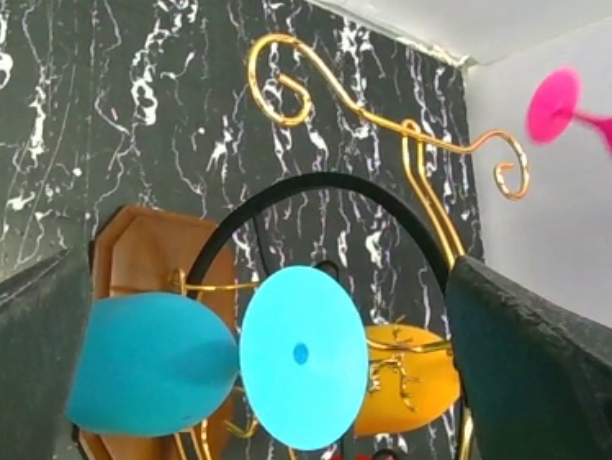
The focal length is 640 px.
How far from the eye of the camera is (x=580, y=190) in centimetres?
87.2

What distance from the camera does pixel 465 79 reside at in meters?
0.98

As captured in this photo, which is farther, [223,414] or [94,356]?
[223,414]

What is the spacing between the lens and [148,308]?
1.102 feet

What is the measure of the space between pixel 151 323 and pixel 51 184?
21.7 cm

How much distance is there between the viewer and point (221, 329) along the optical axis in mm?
332

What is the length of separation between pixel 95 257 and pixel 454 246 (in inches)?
11.11

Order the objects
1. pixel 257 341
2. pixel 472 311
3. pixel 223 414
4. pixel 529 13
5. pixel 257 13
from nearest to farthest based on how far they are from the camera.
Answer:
pixel 472 311 < pixel 257 341 < pixel 223 414 < pixel 257 13 < pixel 529 13

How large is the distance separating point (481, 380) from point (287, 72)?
2.006ft

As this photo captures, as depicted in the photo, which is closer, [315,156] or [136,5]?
[136,5]

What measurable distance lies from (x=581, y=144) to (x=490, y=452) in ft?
2.77

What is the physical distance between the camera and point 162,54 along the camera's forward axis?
585mm

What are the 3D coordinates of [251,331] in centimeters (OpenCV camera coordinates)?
(-2.2, 4.0, 25.7)

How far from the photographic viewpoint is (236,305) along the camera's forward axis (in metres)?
0.59

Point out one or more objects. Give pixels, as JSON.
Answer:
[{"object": "blue wine glass", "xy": [154, 364]}]

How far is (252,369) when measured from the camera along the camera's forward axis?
254mm

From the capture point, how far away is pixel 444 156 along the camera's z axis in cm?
88.8

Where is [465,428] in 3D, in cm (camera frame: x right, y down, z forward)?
(7.7, 9.6, 32.1)
